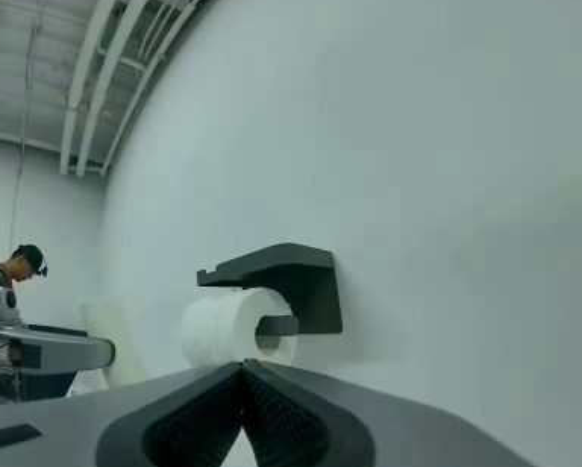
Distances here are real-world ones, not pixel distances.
[request] Compute the norm of the vector from pixel (38, 155) to pixel (317, 108). Use a full sentence.
[reply] The Euclidean distance from pixel (38, 155) to pixel (317, 108) measures 275.8 cm.
[request] Next, the distance between pixel (456, 279) and pixel (50, 156). Use a full sentence.
[reply] The distance separating pixel (456, 279) and pixel (50, 156) is roughly 294.5 cm.
[request] Would you say pixel (352, 172) is behind pixel (50, 156), depth-wise, from the camera's view? Return a boolean.
[reply] False
[request] How far away does pixel (456, 279) sit from the point where this was shot? Use a full sentence.
[reply] The estimated depth of pixel (456, 279) from the camera is 20.4 cm.
